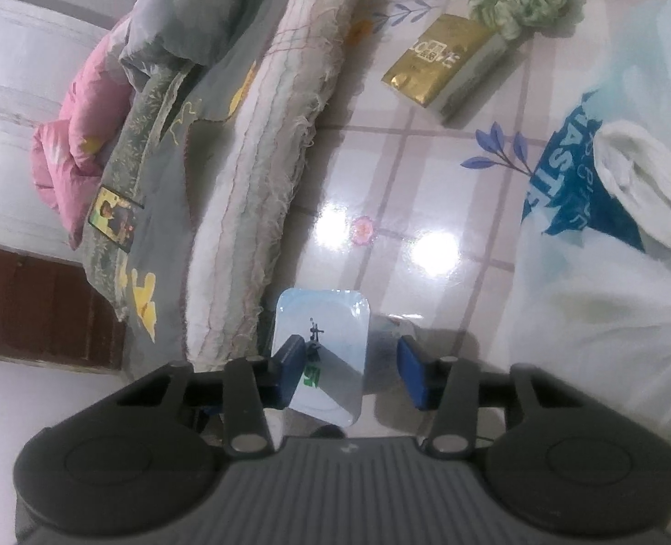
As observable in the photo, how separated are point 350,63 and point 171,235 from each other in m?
0.22

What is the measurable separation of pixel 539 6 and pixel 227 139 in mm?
258

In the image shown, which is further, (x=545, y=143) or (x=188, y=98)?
(x=188, y=98)

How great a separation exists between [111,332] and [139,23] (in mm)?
2822

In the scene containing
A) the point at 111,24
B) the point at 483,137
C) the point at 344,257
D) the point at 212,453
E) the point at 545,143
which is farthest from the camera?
the point at 111,24

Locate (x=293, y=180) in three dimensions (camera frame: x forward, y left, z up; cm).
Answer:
(26.4, 3.4, 7.4)

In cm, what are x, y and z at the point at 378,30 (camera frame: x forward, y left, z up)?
(23.8, -3.5, 20.8)

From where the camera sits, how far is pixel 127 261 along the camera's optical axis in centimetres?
50.4

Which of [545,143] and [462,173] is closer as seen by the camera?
[545,143]

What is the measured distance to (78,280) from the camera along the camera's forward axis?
2156 mm

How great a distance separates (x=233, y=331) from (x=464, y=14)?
0.30 metres

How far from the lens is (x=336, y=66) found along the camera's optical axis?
0.825 feet

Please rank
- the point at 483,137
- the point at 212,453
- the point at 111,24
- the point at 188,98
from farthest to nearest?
the point at 111,24, the point at 188,98, the point at 483,137, the point at 212,453

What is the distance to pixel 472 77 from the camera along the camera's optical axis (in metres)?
0.17

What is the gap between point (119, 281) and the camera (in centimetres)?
51.6

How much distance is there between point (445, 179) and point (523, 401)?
147mm

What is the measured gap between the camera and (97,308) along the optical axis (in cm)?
234.6

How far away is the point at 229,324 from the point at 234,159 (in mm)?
129

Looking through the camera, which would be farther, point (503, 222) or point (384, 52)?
point (384, 52)

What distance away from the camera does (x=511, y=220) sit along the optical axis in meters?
0.15

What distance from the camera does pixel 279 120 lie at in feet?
0.80

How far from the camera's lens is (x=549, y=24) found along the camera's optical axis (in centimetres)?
14.0

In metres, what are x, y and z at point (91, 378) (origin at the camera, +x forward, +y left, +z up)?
(2.467, 2.269, -0.989)
